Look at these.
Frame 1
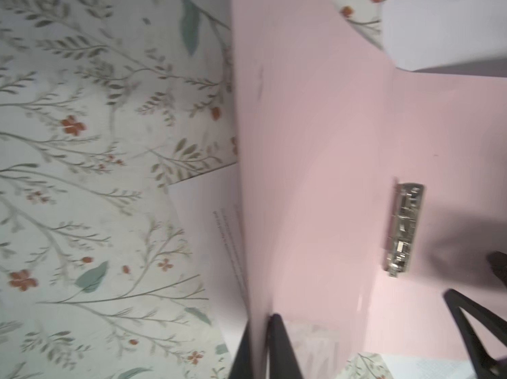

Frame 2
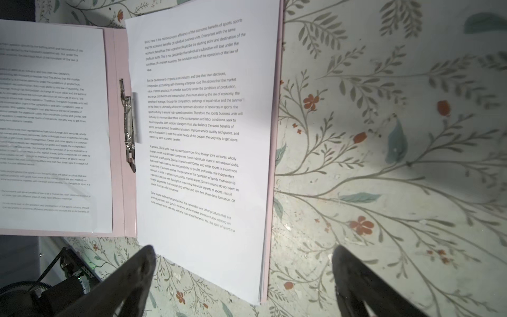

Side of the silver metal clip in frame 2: left.
